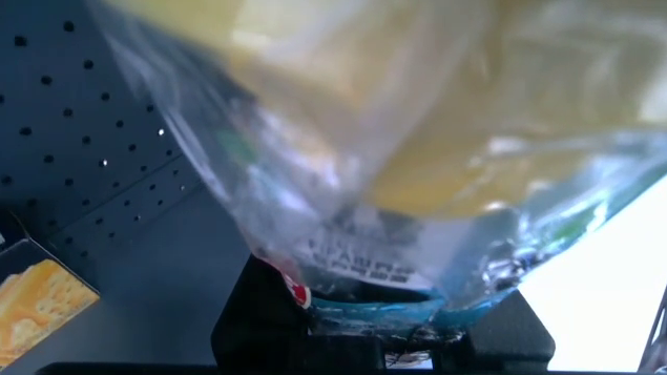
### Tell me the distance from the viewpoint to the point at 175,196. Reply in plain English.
0.341 m.

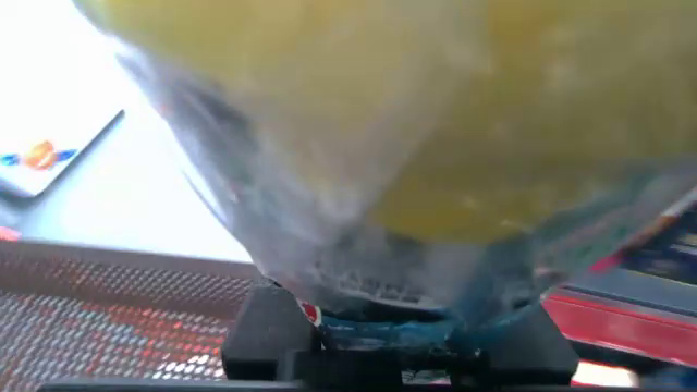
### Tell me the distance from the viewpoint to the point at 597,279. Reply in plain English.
0.316 m.

